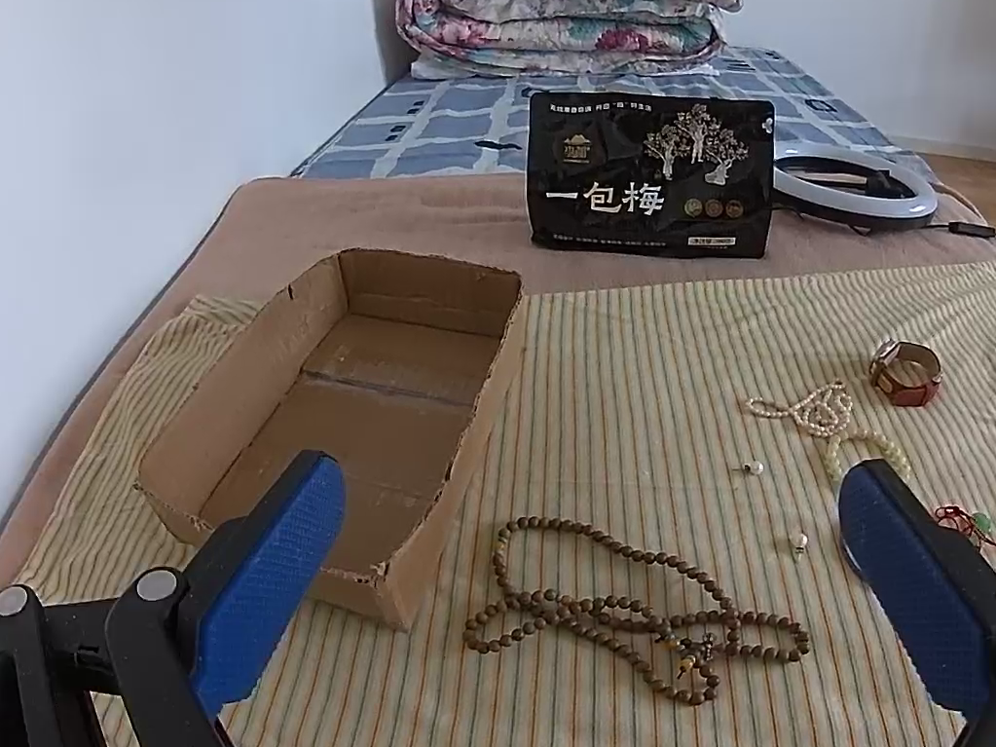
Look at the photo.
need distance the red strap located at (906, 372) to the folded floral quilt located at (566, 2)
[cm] 105.3cm
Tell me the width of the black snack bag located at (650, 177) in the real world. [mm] 152mm
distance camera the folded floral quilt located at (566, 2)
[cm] 118.0cm
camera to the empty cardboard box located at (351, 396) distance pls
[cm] 39.7cm
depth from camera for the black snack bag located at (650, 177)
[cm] 56.3cm
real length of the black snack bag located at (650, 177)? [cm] 23.6cm
